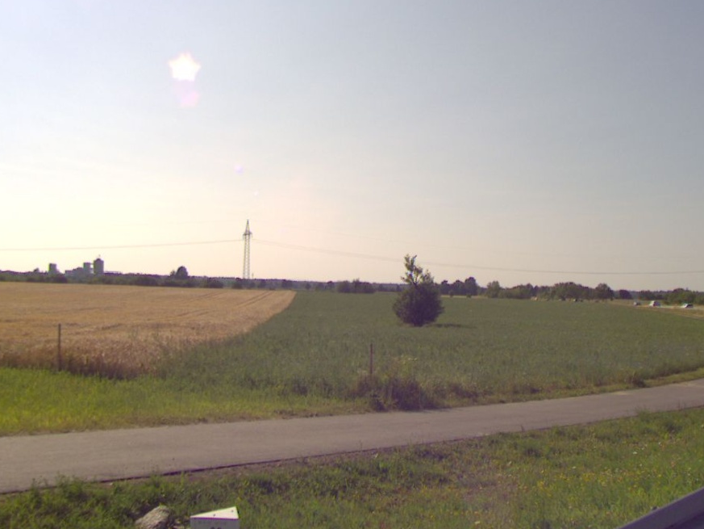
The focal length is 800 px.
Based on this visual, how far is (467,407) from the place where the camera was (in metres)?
17.1

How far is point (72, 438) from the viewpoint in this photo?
10226mm

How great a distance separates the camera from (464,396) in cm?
1904

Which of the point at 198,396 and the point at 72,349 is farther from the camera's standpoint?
the point at 72,349

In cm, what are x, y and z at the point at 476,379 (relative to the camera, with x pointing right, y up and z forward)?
(324, -289, 2077)

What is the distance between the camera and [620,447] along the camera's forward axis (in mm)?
12579

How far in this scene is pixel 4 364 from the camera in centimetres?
1951

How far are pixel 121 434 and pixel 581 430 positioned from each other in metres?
7.53

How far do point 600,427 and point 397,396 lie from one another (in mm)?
4170

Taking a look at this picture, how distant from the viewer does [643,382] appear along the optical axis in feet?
86.1

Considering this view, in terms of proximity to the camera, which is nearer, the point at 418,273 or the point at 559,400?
the point at 559,400

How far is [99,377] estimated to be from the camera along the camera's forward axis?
1864 cm

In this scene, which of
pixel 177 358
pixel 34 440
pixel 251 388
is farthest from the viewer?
pixel 177 358

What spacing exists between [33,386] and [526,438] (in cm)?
1038

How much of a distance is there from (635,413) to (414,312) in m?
58.1

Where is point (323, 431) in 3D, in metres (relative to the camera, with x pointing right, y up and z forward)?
(-0.42, -2.44, 12.02)

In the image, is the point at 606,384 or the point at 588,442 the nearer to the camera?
the point at 588,442

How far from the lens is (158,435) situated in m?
10.8

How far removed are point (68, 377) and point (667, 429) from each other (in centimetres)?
1272

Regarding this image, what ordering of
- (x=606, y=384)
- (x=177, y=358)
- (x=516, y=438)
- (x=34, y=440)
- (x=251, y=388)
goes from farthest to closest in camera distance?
(x=606, y=384) → (x=177, y=358) → (x=251, y=388) → (x=516, y=438) → (x=34, y=440)

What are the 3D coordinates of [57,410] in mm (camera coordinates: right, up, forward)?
(-4753, -2269, 12723)

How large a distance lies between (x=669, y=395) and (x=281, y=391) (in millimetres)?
11980

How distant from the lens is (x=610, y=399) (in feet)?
68.2
